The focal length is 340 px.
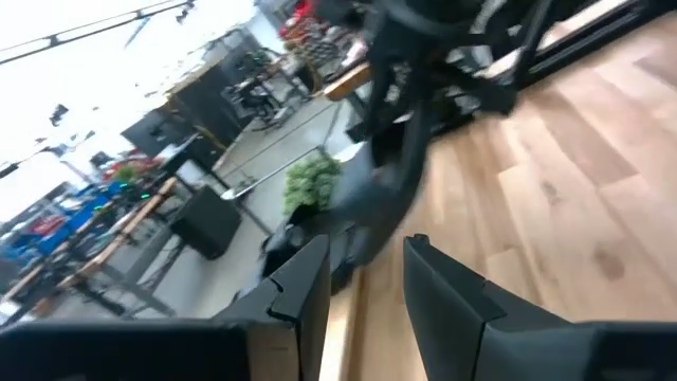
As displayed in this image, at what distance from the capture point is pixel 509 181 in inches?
19.20

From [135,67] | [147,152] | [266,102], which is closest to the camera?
[147,152]

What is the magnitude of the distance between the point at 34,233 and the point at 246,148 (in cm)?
317.8

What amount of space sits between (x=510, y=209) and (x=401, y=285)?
178 mm

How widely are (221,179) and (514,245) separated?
4.859 meters

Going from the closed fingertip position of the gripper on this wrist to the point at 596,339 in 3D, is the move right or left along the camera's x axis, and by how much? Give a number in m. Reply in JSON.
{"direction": "right", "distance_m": 0.017}

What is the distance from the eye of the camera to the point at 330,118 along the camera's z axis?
443.3cm

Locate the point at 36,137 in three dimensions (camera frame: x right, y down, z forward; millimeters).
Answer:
(-3135, -581, 3492)

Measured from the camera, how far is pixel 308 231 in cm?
59.7

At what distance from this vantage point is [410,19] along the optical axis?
0.257 metres

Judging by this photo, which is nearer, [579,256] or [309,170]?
[579,256]

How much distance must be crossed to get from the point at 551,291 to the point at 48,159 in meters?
4.548

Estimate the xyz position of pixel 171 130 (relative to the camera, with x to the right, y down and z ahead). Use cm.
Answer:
(-208.0, -77.3, 420.1)

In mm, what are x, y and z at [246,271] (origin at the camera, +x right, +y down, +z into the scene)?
(-779, 649, 2847)

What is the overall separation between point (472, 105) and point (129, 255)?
3550 millimetres

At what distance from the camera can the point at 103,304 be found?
324.2 cm

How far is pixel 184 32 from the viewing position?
475.2 centimetres

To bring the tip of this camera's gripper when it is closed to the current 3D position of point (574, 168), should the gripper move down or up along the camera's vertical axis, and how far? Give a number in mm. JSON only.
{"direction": "up", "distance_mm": 50}

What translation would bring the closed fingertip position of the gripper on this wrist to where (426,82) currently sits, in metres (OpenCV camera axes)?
(0.062, -0.112, 0.176)

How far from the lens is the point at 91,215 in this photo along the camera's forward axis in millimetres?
3513

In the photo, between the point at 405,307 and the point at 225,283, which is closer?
the point at 405,307

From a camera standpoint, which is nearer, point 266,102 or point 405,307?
point 405,307

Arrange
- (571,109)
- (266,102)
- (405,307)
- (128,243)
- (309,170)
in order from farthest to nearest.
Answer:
(266,102) → (128,243) → (309,170) → (571,109) → (405,307)

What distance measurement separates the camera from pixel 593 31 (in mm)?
592

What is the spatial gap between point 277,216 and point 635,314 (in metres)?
3.095

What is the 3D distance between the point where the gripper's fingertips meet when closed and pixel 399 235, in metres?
0.460

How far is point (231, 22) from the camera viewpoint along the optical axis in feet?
16.390
